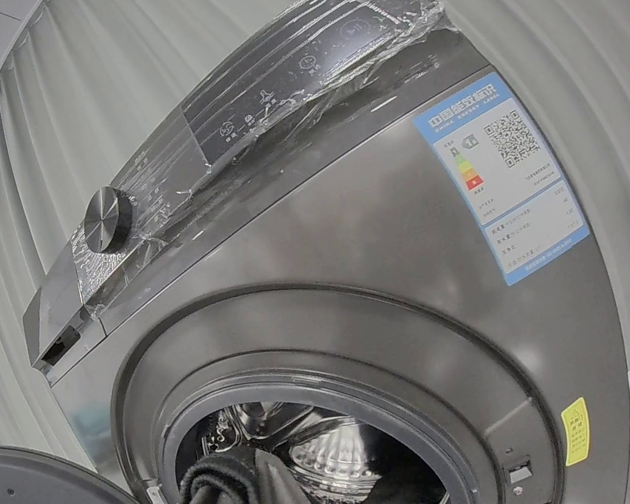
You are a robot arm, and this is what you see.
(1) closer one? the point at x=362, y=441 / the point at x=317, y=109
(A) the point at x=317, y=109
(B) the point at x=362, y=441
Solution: A
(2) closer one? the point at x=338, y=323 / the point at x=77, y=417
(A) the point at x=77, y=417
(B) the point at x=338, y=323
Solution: B
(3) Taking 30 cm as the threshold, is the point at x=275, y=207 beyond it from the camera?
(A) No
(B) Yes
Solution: A
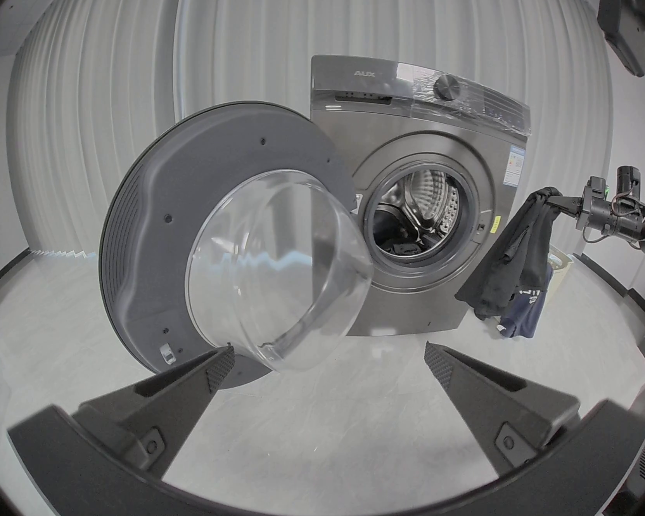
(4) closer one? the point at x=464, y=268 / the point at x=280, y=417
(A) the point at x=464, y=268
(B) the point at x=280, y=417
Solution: B
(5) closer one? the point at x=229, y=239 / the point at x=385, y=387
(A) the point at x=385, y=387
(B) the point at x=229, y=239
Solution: B
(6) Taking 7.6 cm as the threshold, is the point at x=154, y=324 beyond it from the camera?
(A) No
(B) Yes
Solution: B
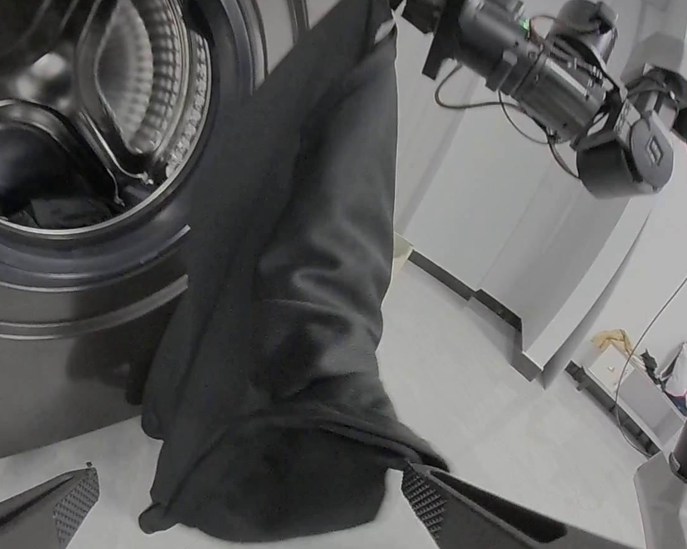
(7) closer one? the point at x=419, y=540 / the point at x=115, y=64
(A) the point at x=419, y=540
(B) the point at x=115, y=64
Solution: B
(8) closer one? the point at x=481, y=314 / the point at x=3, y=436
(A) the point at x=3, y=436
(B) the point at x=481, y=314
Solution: A
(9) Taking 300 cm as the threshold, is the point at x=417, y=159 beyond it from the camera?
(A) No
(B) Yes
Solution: A
